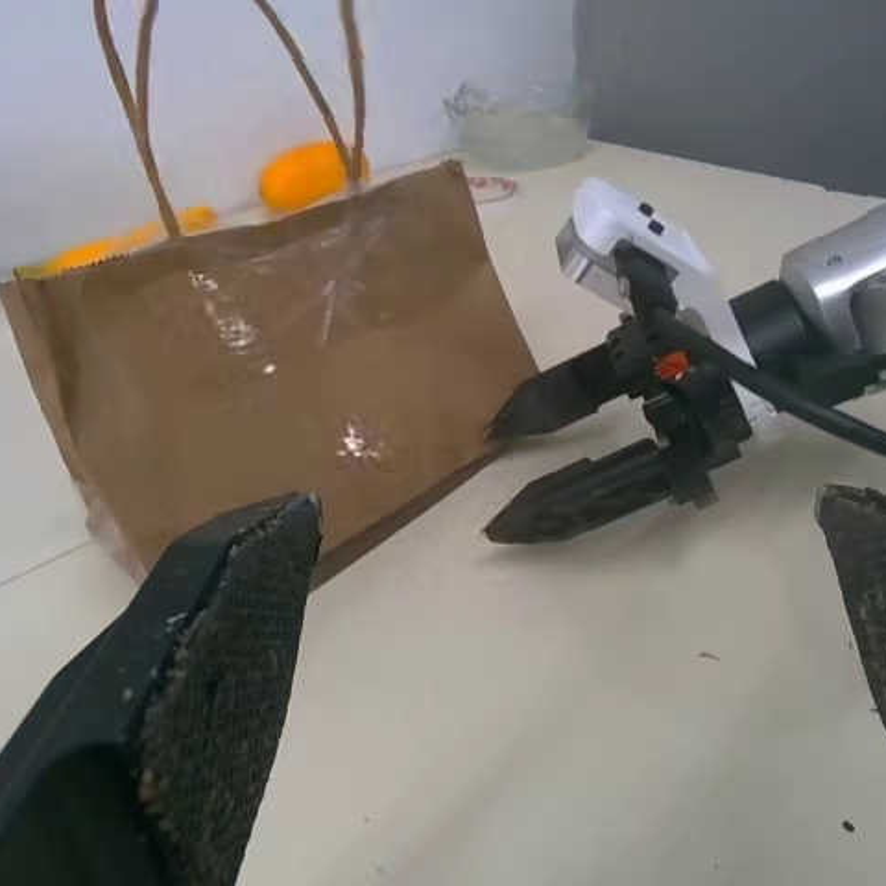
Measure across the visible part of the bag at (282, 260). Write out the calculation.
True size ≈ 18.6 cm
Edges: (23, 357), (468, 191)
Size in pixels = sqrt((468 - 23)^2 + (357 - 191)^2) = 475 px
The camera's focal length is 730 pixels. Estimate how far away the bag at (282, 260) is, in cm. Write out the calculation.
Depth = focal length * true size / size in pixels = 730 * 18.6 / 475 = 28.6 cm
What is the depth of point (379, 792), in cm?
21.4
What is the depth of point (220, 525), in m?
0.082
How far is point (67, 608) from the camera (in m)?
0.289
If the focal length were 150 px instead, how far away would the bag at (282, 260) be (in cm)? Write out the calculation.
Depth = focal length * true size / size in pixels = 150 * 18.6 / 475 = 5.9 cm
